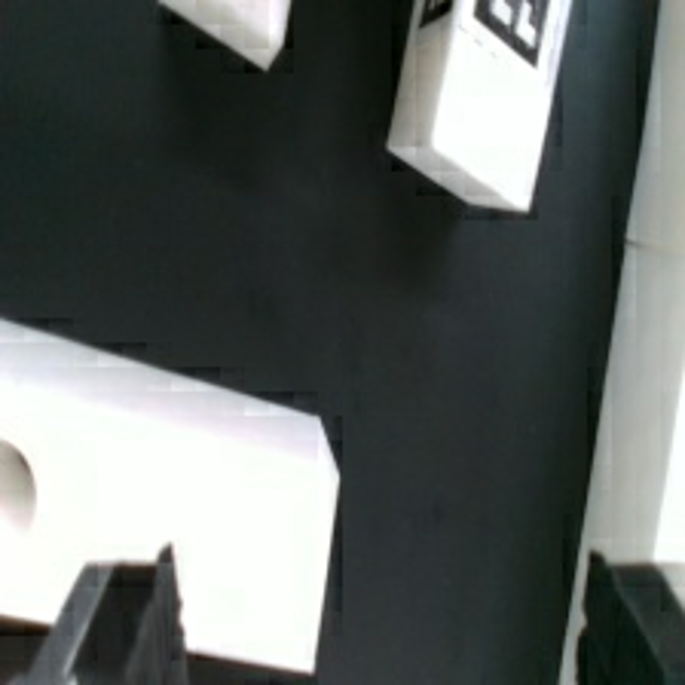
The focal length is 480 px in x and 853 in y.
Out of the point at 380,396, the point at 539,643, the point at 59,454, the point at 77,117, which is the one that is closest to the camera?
the point at 59,454

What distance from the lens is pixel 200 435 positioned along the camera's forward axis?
4.57 inches

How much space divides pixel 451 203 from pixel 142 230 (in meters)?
0.093

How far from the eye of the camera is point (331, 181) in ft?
0.480

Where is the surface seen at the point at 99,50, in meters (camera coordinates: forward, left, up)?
(0.130, 0.066, 0.043)

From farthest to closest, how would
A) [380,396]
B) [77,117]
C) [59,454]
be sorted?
[380,396], [77,117], [59,454]

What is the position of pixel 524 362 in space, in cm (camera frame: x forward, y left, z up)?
(16.7, -6.1, -0.5)

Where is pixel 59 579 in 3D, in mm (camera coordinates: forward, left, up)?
(110, 65, -31)

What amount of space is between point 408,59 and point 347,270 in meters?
0.040

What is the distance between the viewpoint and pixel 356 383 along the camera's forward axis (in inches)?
6.08

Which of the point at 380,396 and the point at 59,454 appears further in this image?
the point at 380,396

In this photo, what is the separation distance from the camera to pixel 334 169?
0.146 m

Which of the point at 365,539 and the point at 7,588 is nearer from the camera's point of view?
the point at 7,588

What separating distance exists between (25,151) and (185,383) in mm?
53

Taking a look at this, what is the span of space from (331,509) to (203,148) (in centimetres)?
6.8

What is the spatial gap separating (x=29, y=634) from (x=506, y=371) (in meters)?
0.155

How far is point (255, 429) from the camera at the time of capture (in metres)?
0.129

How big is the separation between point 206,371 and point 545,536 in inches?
4.84

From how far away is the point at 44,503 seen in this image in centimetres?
10.8

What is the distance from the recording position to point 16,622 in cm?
14.1

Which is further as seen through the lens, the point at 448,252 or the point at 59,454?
the point at 448,252

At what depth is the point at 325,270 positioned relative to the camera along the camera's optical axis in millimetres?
149

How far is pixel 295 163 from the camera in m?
0.143
